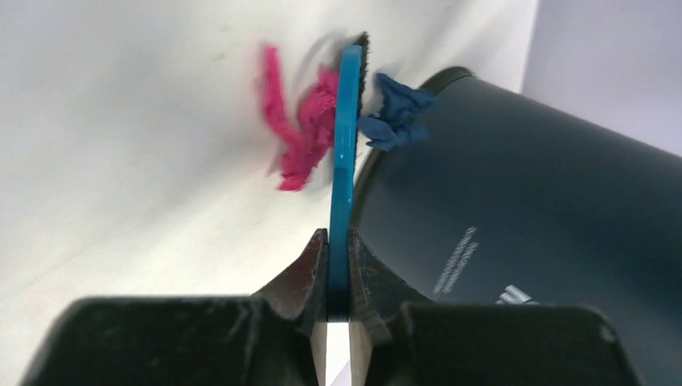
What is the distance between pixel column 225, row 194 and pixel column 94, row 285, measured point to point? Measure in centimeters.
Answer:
Roughly 6.8 centimetres in a straight line.
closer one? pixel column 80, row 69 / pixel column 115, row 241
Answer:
It looks like pixel column 80, row 69 is nearer.
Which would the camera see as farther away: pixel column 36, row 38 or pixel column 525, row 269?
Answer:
I'd go with pixel column 525, row 269.
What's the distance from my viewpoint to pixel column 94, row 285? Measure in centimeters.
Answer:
It's 14.8 centimetres away.
